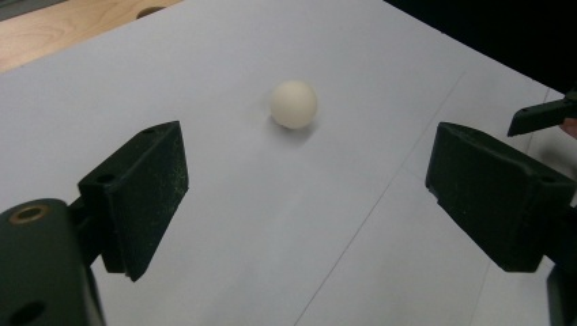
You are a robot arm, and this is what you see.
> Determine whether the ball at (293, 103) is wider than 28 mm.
yes
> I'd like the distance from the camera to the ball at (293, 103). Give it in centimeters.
around 23.1 cm
